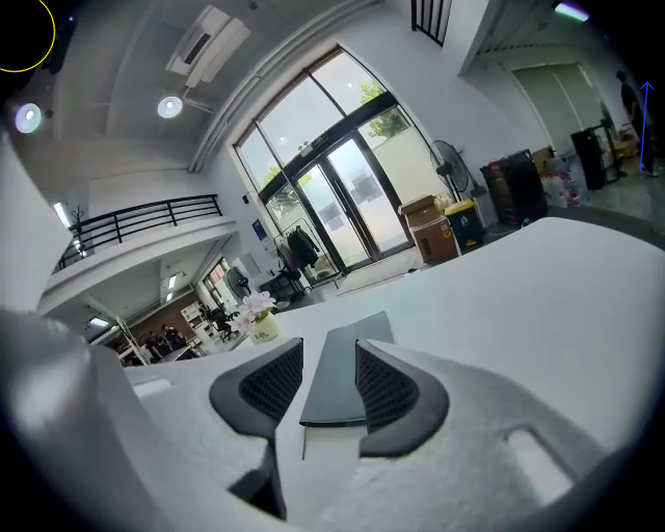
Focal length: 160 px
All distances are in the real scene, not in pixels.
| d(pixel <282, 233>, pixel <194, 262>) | 3.53 metres |
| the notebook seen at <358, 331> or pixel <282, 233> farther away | pixel <282, 233> |
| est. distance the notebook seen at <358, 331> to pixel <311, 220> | 3.15 metres |
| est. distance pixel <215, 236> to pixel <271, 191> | 1.75 metres |
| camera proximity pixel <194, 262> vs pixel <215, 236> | pixel <215, 236> |
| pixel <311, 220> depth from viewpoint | 3.26 metres |
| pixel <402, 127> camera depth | 2.07 metres |
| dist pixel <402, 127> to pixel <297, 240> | 2.81 metres |
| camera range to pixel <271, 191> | 3.37 metres |
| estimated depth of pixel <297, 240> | 2.94 metres |
